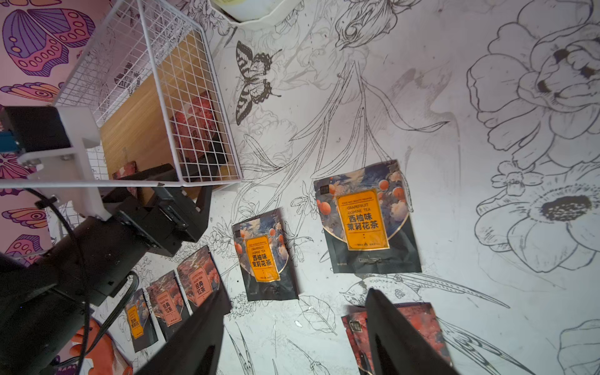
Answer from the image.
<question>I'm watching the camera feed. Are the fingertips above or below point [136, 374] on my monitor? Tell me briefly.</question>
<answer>In the picture, the fingertips are above point [136, 374].</answer>
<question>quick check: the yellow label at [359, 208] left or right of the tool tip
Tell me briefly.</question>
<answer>Right for the yellow label at [359, 208].</answer>
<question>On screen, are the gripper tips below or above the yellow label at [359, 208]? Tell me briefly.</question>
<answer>The gripper tips appear below the yellow label at [359, 208] in the shot.</answer>
